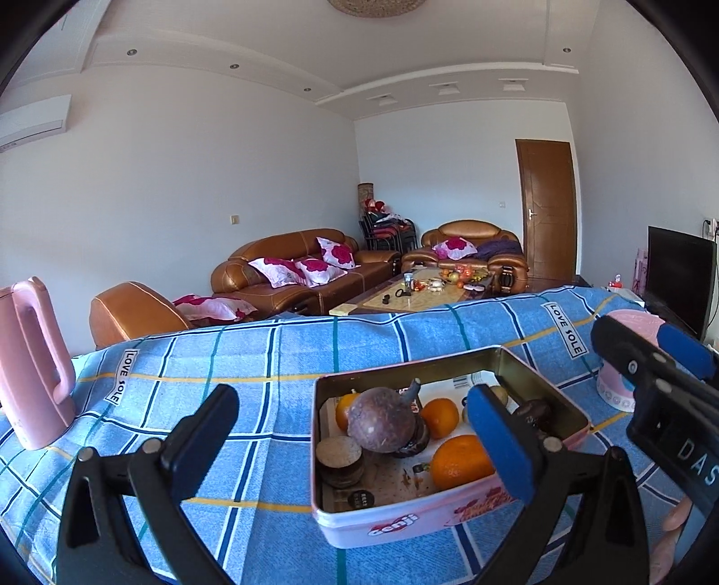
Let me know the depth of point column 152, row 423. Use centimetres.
24 centimeters

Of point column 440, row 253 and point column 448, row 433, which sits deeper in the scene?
point column 440, row 253

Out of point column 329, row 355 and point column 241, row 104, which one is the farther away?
point column 241, row 104

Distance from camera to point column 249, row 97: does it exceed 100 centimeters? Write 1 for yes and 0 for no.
1

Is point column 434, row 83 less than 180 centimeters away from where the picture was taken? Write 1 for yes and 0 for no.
0

